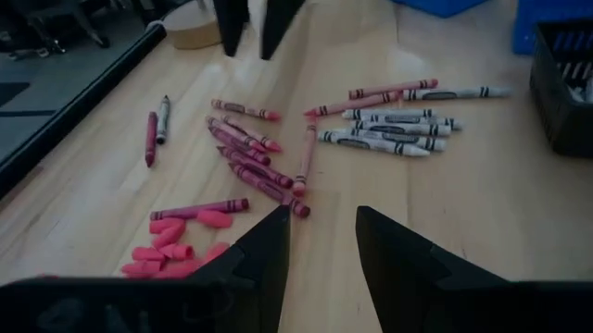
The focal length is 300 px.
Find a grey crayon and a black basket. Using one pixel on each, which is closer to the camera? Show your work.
Grey crayon: pixel (483, 92), depth ≈ 26.5 cm
Black basket: pixel (561, 45), depth ≈ 23.6 cm
Comparison: 23.6 < 26.5
Closer to the camera: black basket
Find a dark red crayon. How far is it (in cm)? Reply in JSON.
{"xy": [264, 185], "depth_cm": 23.7}
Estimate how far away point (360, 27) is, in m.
0.408
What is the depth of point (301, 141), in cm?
27.4
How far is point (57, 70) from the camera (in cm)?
266.7
